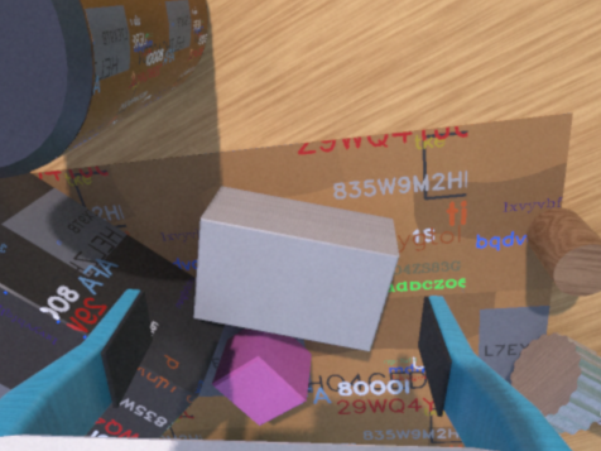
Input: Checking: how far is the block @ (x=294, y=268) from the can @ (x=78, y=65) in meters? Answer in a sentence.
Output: In the real scene, the block @ (x=294, y=268) and the can @ (x=78, y=65) are separated by 0.127 metres, point to point.
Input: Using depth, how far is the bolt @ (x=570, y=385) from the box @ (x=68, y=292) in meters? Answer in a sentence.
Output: The real-world distance between the bolt @ (x=570, y=385) and the box @ (x=68, y=292) is approximately 0.241 metres.
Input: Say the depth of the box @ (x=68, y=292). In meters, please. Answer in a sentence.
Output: The picture puts the box @ (x=68, y=292) at a depth of 0.208 metres.
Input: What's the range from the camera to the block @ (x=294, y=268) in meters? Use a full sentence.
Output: The distance between the camera and the block @ (x=294, y=268) comes out to 0.213 metres.
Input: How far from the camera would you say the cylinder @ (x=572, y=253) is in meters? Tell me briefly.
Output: The depth of the cylinder @ (x=572, y=253) is 0.199 metres.
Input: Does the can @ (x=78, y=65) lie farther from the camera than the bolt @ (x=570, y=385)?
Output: Nope.
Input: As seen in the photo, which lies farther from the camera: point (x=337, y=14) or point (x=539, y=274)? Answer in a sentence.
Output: Of point (x=337, y=14) and point (x=539, y=274), the camera is farther from point (x=539, y=274).
